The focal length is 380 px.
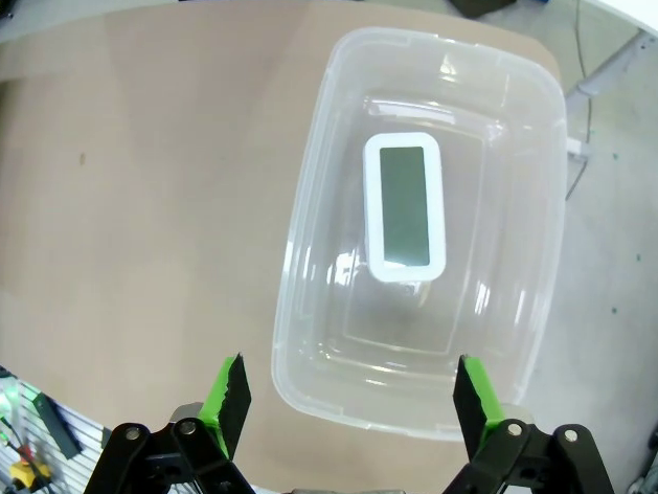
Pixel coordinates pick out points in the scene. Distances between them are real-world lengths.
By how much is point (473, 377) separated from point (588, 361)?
1397 millimetres

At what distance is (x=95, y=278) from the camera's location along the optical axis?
426mm

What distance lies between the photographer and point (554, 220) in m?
0.277

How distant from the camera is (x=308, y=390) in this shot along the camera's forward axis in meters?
0.305

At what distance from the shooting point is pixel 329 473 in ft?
1.263

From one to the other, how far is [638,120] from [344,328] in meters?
1.547

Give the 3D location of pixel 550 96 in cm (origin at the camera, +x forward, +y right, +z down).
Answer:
(28.4, 19.9, -13.7)

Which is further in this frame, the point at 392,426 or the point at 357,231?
the point at 357,231

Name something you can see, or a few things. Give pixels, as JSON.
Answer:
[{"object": "clear plastic tub", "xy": [310, 343]}]

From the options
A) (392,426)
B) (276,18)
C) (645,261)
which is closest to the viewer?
(392,426)

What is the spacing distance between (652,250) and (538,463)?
61.76 inches

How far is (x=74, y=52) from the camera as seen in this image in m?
0.447

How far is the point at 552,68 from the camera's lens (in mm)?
367

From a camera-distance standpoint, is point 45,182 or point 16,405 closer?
point 45,182

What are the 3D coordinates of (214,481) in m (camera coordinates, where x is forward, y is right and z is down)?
(0.074, -0.027, 0.055)

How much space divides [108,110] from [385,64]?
0.365m

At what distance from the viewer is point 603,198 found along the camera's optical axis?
112.7 centimetres

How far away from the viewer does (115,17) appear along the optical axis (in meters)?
0.440
